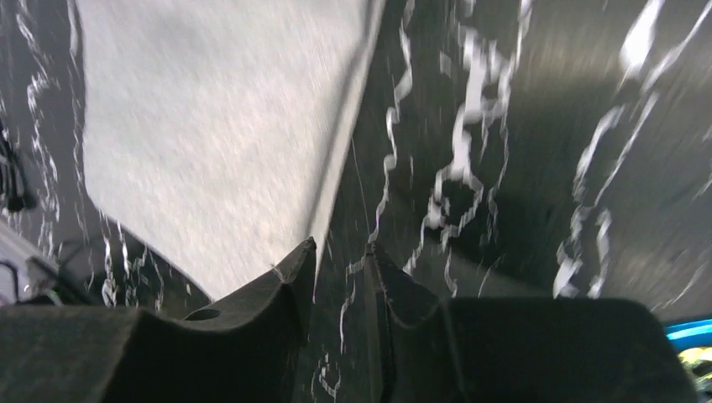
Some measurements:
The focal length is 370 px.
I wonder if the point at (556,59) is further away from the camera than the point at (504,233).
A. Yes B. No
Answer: B.
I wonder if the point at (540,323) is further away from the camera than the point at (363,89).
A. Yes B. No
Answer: B.
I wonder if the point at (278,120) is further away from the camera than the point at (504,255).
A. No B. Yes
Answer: B.
